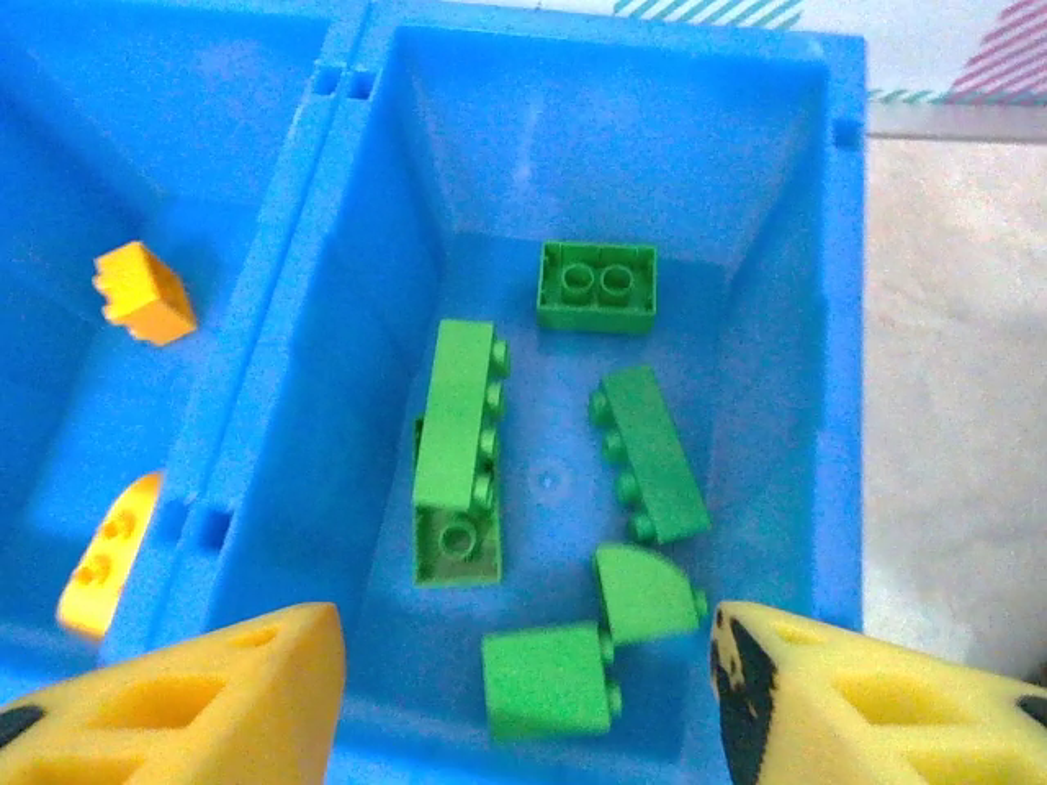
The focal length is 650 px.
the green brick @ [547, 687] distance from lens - 205 millimetres.
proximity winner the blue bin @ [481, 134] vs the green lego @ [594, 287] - The blue bin.
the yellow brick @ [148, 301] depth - 264 millimetres.
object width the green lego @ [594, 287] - 48 millimetres.
